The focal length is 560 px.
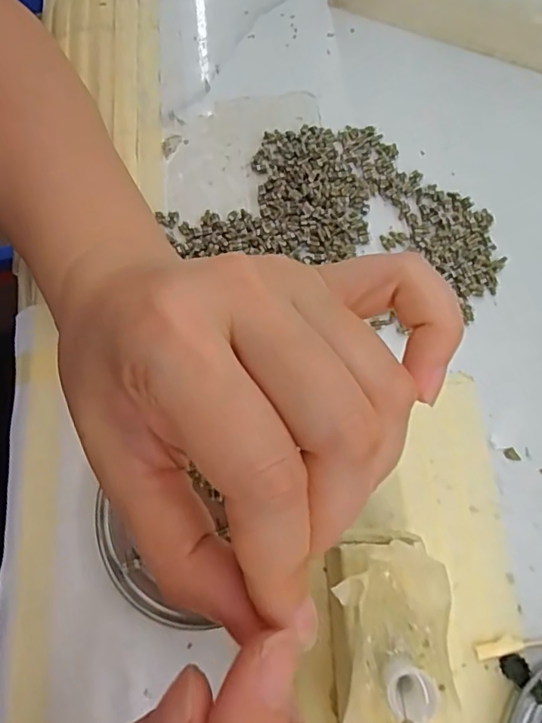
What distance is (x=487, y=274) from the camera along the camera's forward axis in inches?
10.61

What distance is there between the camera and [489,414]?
0.261 meters

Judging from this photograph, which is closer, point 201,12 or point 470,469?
point 470,469

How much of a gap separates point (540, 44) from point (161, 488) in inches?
12.62

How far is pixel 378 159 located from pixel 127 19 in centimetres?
16.6

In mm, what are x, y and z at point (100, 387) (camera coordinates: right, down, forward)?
(-46, 5, 145)

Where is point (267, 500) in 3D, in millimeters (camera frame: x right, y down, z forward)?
(-2, 25, 119)

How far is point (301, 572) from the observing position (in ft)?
0.441

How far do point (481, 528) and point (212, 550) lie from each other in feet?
0.473

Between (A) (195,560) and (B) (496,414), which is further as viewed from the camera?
(B) (496,414)

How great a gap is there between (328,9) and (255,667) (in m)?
0.319

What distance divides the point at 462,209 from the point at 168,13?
19.9 centimetres

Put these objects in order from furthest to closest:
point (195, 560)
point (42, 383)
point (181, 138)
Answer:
point (181, 138)
point (42, 383)
point (195, 560)

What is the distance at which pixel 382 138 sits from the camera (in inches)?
11.17

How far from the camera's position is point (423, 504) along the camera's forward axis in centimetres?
25.1

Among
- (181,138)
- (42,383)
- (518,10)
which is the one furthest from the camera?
(518,10)

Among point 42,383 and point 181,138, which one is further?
point 181,138

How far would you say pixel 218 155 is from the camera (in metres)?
0.274

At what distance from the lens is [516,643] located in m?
0.242

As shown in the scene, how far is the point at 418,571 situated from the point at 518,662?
65 millimetres

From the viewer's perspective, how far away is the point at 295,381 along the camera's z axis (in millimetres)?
124

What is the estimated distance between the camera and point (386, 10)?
0.997ft

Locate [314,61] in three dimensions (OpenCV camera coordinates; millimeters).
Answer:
(23, -171, 291)
